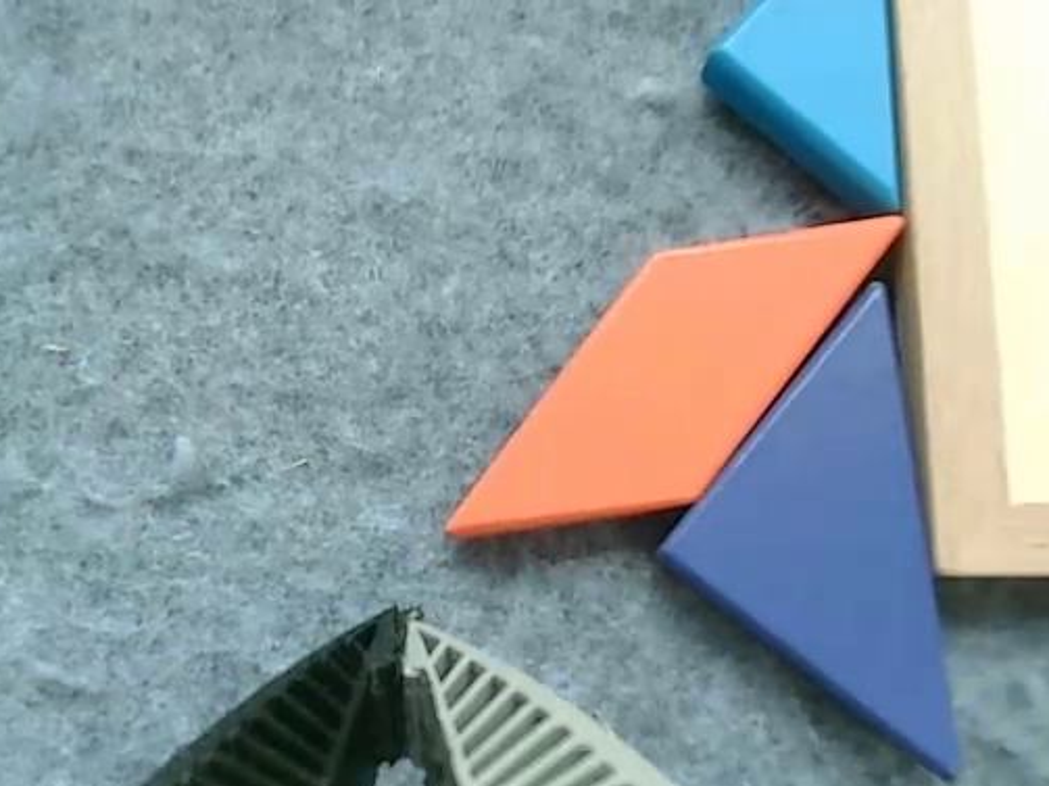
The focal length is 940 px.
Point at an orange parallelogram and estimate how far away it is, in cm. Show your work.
Location: (676, 380)
Endpoints: (601, 319), (748, 432)
Apparent span = √((748 − 601)² + (432 − 319)²) = 185 px
True span ≈ 2.5 cm
Distance from the camera = focal length × true span ÷ apparent span = 940 × 2.5 ÷ 185 = 12.7 cm
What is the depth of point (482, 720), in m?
0.10
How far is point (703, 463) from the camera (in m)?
0.12
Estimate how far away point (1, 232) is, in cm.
15.1
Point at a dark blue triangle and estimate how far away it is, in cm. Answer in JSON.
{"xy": [833, 532], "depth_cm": 12.2}
